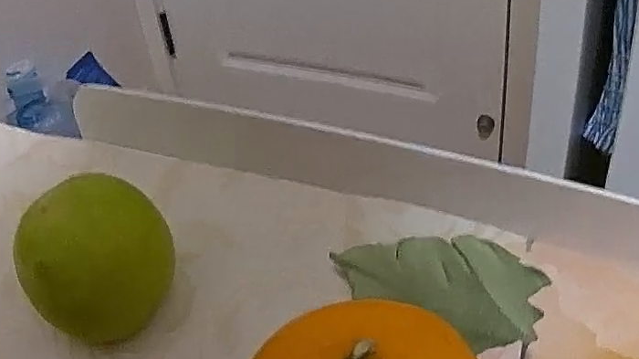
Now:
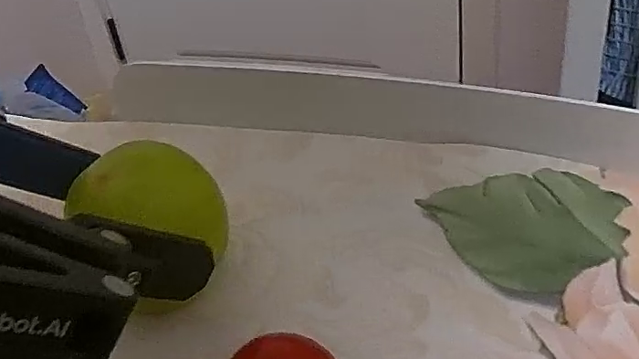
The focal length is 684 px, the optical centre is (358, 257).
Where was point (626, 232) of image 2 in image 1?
[539, 314]
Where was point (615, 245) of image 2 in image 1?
[525, 326]
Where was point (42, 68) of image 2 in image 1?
[90, 55]
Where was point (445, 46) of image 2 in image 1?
[490, 71]
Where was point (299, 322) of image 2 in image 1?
out of view
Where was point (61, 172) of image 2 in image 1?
moved
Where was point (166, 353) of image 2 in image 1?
out of view
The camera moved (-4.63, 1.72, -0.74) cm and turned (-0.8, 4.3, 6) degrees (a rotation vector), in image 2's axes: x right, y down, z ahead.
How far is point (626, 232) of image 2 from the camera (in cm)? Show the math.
Match in image 1: (539, 314)
Lens distortion: too large to triangulate
Depth ≈ 20.8 cm
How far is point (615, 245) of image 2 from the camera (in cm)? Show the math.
Match in image 1: (525, 326)
Lens distortion: too large to triangulate
Depth ≈ 20.7 cm
